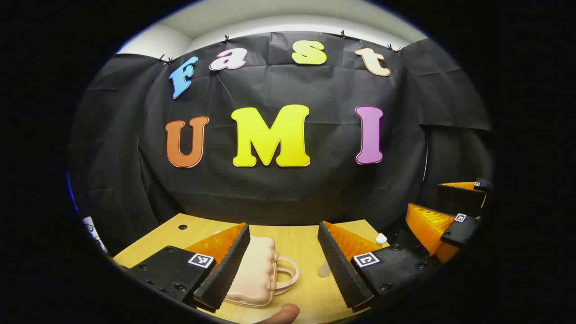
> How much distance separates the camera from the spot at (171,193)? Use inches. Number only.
23.0
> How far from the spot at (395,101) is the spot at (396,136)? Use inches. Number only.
8.7
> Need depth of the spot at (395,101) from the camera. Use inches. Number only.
20.5
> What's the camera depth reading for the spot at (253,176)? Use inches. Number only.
23.0
